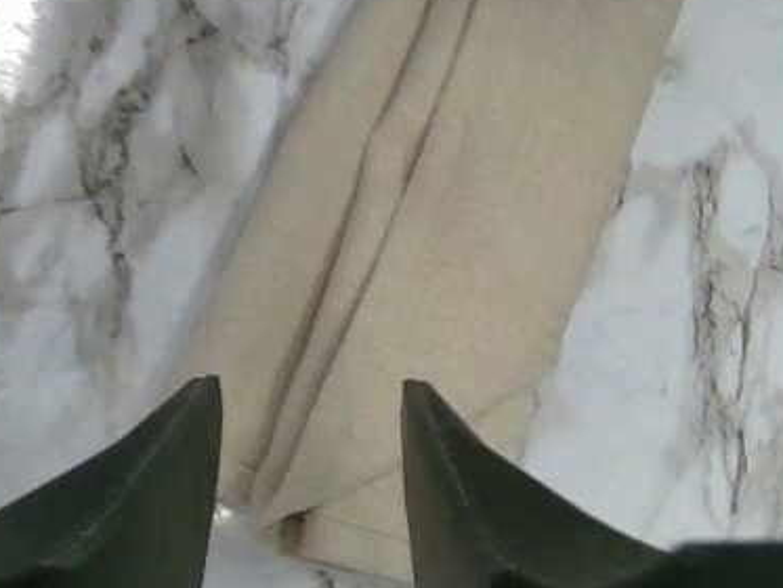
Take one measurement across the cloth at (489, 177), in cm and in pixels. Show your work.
Real size ≈ 9.2 cm
Endpoints: (305, 99), (603, 225)
Size in the image = √((603 - 305)² + (225 - 99)²) = 324 px
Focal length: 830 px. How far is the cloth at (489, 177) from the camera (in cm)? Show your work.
Depth = focal length · real size / size in the image = 830 · 9.2 / 324 = 23.6 cm
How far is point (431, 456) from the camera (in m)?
0.107
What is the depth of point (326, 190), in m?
0.213
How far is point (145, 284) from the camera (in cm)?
21.0
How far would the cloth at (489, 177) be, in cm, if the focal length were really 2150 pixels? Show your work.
Depth = focal length · real size / size in the image = 2150 · 9.2 / 324 = 61.0 cm
